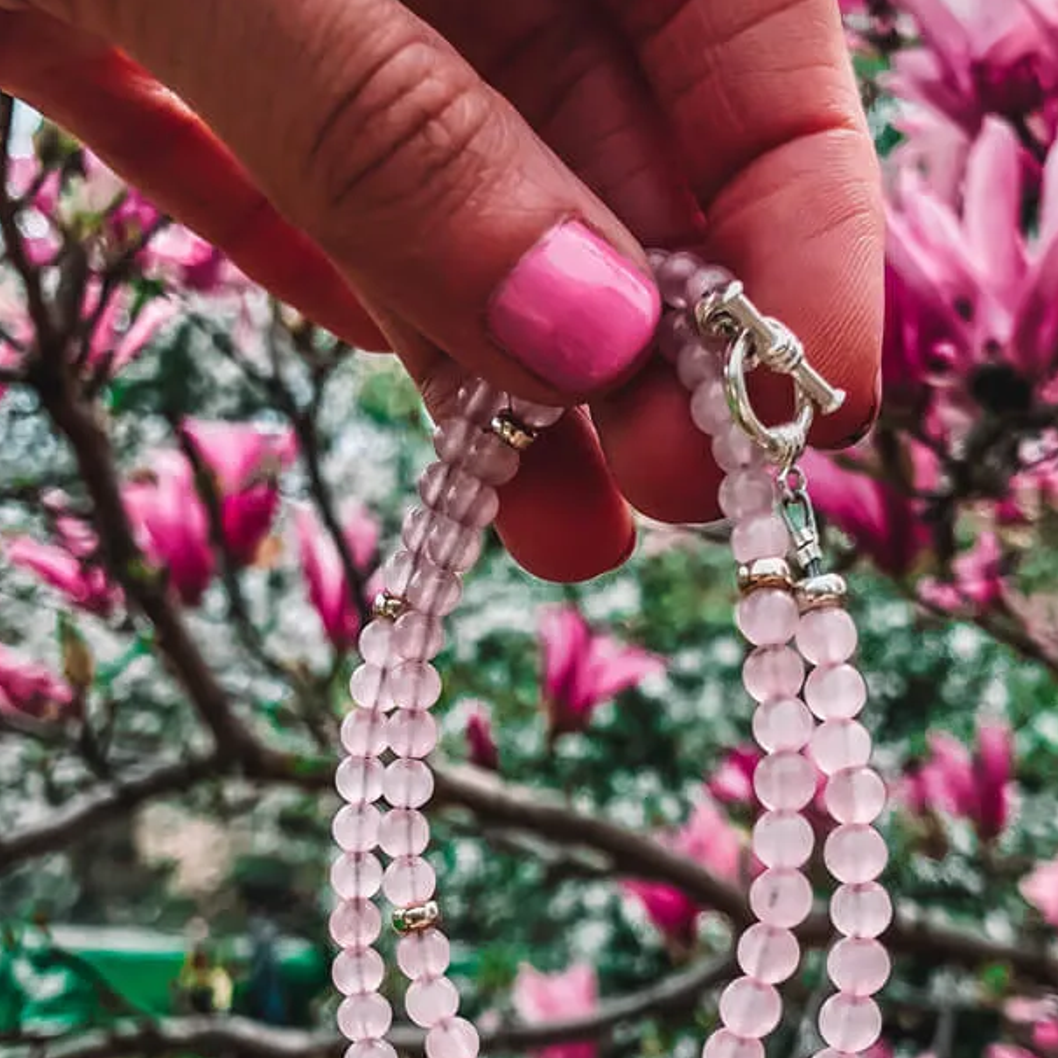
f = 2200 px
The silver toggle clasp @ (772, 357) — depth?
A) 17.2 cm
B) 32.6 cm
A
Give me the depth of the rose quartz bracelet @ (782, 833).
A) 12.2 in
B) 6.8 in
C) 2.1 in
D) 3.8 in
B
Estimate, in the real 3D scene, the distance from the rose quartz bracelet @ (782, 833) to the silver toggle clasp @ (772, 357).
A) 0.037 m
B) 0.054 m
A
